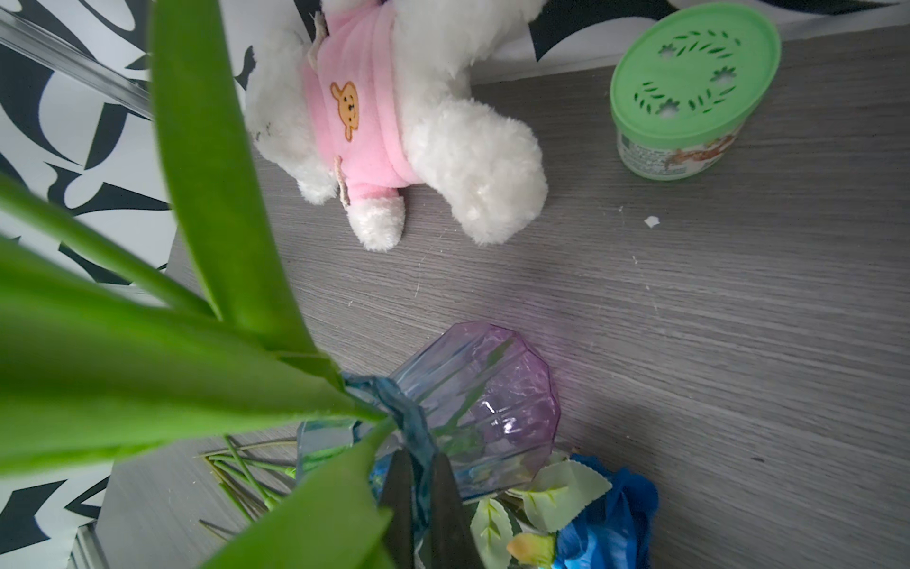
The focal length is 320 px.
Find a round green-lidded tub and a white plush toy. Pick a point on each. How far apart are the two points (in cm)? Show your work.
Round green-lidded tub: at (693, 76), depth ≈ 15.9 cm
White plush toy: at (365, 115), depth ≈ 23.5 cm
Gap across the image ≈ 18.4 cm
Depth gap = 23.5 - 15.9 = 7.6 cm
Distance = √(gap across the image² + depth gap²) = √(18.4² + 7.6²) = 19.9 cm
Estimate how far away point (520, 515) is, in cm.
17.8
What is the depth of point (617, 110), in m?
0.18
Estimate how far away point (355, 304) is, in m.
0.33
